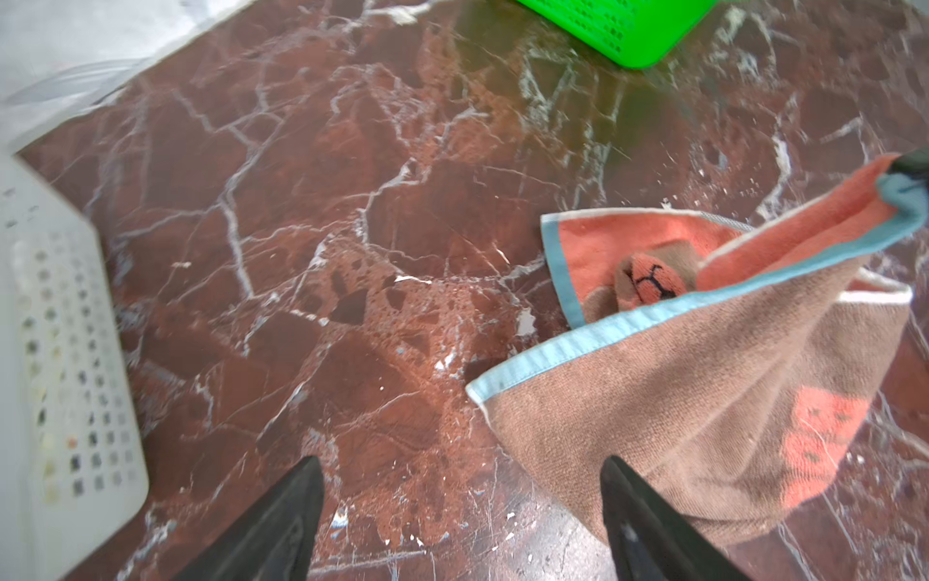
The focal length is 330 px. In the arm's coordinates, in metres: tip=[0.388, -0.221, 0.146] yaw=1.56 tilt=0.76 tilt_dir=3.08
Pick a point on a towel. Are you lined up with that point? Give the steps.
Towel: at (714, 370)
Where the gripper would land, going straight down: (450, 430)
Offset right in the image ≈ 0.132 m
Offset up in the image ≈ 0.032 m
Image right, in the arm's axes = (cos(yaw), sin(yaw)) = (cos(1.56), sin(1.56)) = (0.011, 1.000)
Image up, in the arm's axes = (-sin(yaw), cos(yaw)) = (-1.000, 0.011)
Move = offset right * image right + offset up * image up = 0.132 * (0.011, 1.000) + 0.032 * (-1.000, 0.011) = (-0.031, 0.132) m
Target = tip + move = (0.388, -0.221) + (-0.031, 0.132) = (0.357, -0.089) m
Length of the move = sqrt((-0.031)^2 + 0.132^2) = 0.136 m
Lined up (within 0.02 m)? 0.136 >= 0.02, so no
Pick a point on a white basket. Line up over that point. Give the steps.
White basket: at (101, 463)
Where the gripper would land, going straight down: (450, 430)
Offset right in the image ≈ -0.181 m
Offset up in the image ≈ -0.009 m
Image right, in the arm's axes = (cos(yaw), sin(yaw)) = (cos(1.56), sin(1.56)) = (0.011, 1.000)
Image up, in the arm's axes = (-sin(yaw), cos(yaw)) = (-1.000, 0.011)
Move = offset right * image right + offset up * image up = -0.181 * (0.011, 1.000) + (-0.009) * (-1.000, 0.011) = (0.007, -0.181) m
Target = tip + move = (0.388, -0.221) + (0.007, -0.181) = (0.395, -0.402) m
Length of the move = sqrt(0.007^2 + (-0.181)^2) = 0.181 m
Lined up before the move (within 0.02 m)? 0.181 >= 0.02, so no
